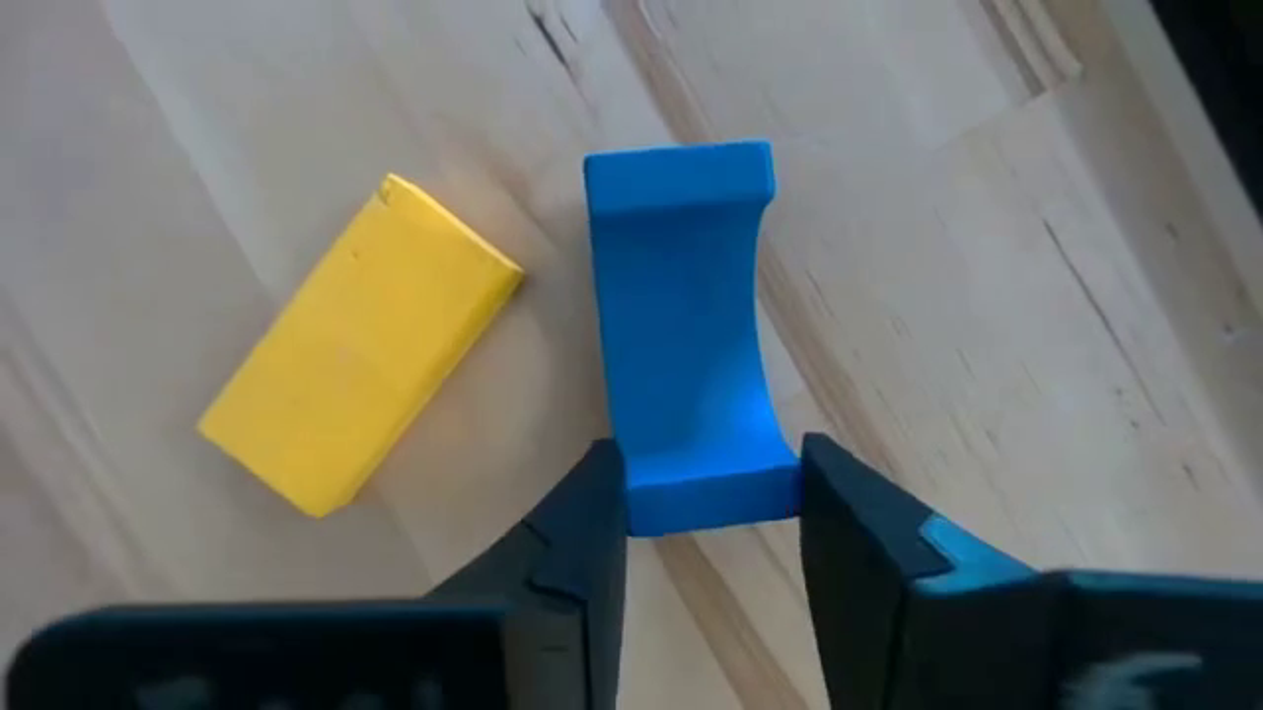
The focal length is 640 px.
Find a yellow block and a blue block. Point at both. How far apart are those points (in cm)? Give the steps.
Yellow block: at (358, 367), depth: about 11.7 cm
Blue block: at (683, 336), depth: about 10.6 cm
Difference across the image: about 5.9 cm
Depth difference = 11.7 - 10.6 = 1.1 cm
Distance = sqrt(difference across the image^2 + depth difference^2) = sqrt(5.9^2 + 1.1^2) = 6.0 cm
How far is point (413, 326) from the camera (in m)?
0.116
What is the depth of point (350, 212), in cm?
13.0
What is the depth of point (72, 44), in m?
0.128
